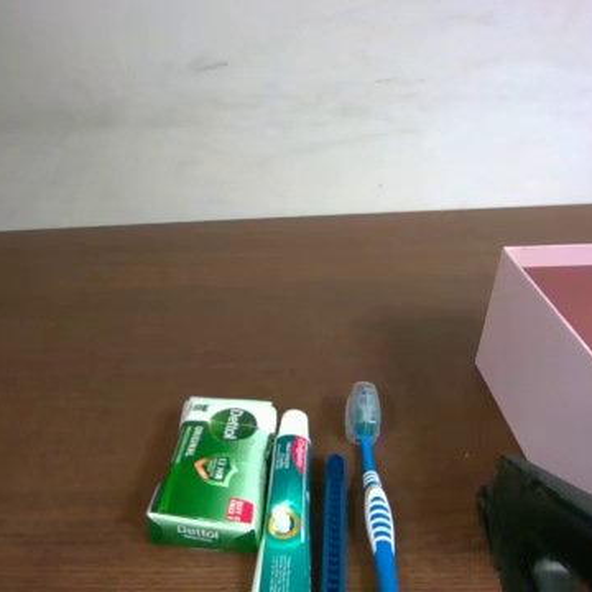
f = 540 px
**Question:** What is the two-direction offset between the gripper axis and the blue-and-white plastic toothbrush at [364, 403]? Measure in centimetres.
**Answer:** 8.1 right, 12.9 down

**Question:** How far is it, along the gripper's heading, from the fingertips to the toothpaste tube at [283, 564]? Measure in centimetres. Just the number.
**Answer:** 9.7

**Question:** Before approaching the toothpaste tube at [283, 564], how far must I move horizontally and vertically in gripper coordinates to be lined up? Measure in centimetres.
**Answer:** 2.5 right, 14.9 down

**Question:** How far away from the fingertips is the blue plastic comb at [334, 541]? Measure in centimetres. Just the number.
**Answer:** 19.8

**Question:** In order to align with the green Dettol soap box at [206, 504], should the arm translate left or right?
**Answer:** left

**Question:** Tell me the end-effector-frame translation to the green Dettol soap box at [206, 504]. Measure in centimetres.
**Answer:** 1.2 left, 13.6 down, 12.1 forward

